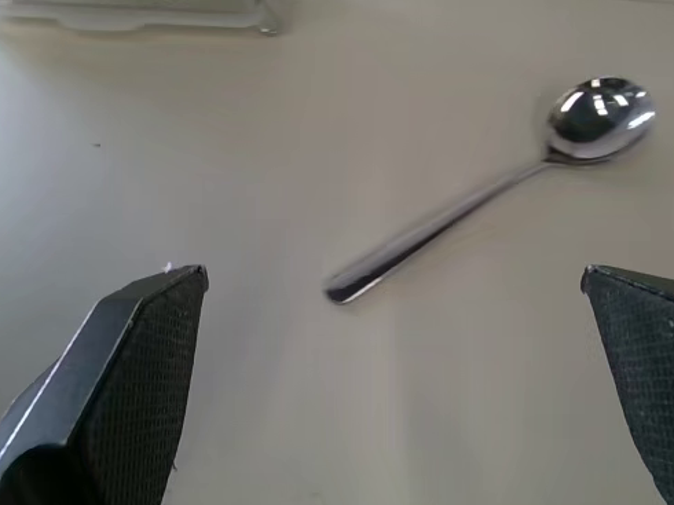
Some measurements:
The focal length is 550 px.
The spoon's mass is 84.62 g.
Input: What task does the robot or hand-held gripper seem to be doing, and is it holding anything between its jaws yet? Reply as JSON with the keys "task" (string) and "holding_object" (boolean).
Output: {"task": "reaching to pick up a spoon", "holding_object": false}
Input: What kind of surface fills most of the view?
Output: A plain, smooth, light-coloured surface
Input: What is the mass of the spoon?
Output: 84.62 g
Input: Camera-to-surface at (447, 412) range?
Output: 19.4cm.
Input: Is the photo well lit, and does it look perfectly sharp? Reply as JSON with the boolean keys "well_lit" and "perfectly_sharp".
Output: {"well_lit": true, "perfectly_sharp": false}
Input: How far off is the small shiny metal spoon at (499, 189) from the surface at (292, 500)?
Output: roughly 16.3cm
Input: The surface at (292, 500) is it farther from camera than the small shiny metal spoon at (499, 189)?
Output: Nope
